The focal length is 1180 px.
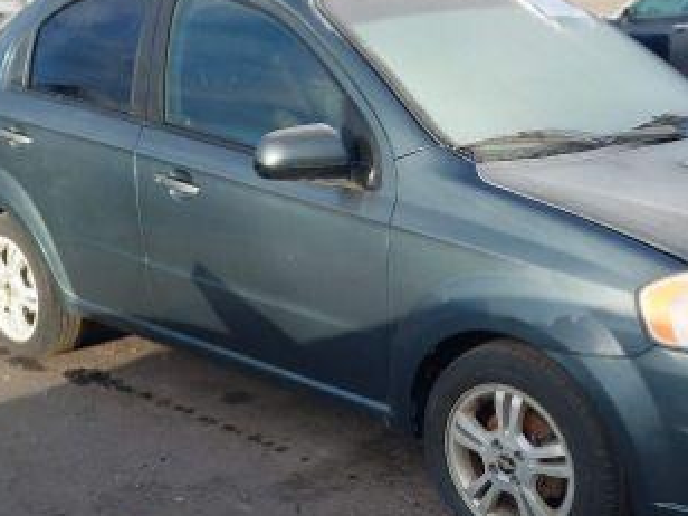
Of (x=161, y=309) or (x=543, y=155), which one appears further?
(x=161, y=309)

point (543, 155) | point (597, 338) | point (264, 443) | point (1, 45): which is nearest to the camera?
point (597, 338)

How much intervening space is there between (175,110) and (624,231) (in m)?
1.83

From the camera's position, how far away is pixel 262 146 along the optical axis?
3.53 m

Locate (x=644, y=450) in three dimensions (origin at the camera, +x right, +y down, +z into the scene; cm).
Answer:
(79, 50, 302)

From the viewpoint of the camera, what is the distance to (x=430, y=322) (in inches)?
136

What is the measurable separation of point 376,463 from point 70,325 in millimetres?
1706

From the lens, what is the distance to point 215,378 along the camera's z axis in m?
5.02

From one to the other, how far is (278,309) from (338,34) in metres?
0.92

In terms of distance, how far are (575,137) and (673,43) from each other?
10095 mm

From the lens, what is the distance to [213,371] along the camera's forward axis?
5.10 m

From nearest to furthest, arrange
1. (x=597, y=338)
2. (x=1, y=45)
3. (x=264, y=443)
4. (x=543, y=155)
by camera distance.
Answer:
(x=597, y=338) → (x=543, y=155) → (x=264, y=443) → (x=1, y=45)

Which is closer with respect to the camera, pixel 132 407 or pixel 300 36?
pixel 300 36

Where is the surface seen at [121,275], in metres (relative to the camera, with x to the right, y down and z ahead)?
(-0.84, 0.07, 4.59)

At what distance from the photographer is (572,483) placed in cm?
320

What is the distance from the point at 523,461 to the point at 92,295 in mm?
2159

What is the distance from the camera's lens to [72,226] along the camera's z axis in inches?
188

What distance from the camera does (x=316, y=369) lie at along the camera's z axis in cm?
395

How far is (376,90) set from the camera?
12.1ft

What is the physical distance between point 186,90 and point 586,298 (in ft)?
5.97

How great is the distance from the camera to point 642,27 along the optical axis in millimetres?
13653

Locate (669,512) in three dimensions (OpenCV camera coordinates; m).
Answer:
(0.87, 0.68, 3.07)
